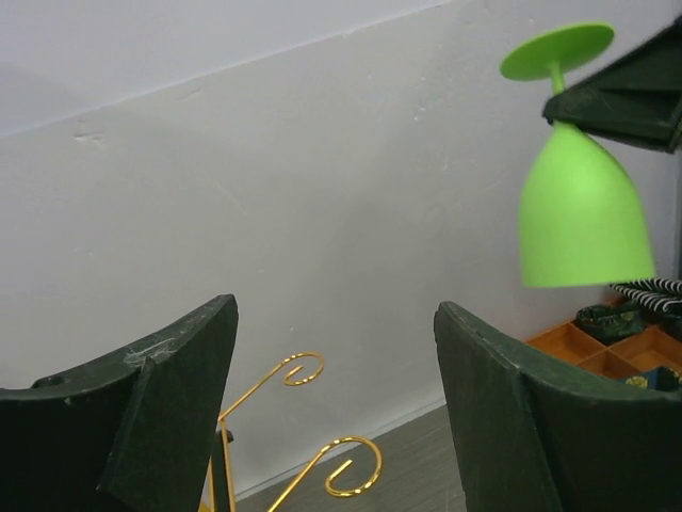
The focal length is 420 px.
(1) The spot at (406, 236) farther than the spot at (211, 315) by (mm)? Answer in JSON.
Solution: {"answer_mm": 484}
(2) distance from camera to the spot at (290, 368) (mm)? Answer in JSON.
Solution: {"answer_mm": 627}
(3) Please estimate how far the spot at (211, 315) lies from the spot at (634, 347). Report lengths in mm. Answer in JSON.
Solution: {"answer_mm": 730}
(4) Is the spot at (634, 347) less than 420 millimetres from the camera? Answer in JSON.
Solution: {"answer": false}
